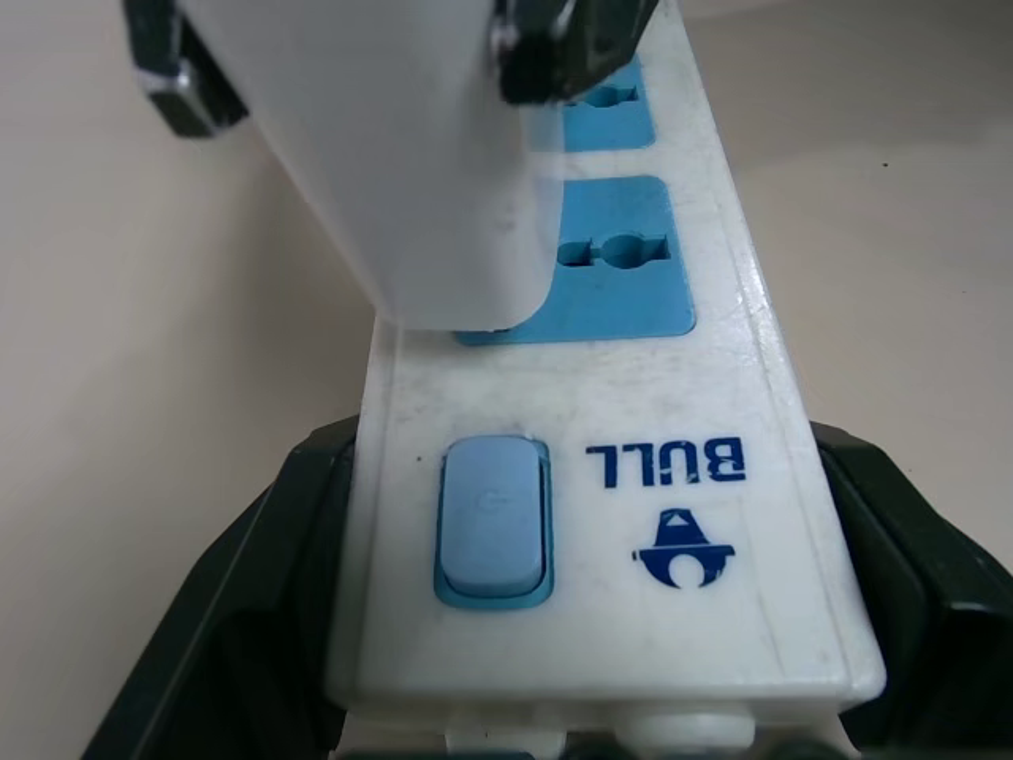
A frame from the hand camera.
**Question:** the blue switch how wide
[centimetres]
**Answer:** 1.2 cm.

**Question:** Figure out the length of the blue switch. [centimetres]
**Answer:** 1.9 cm.

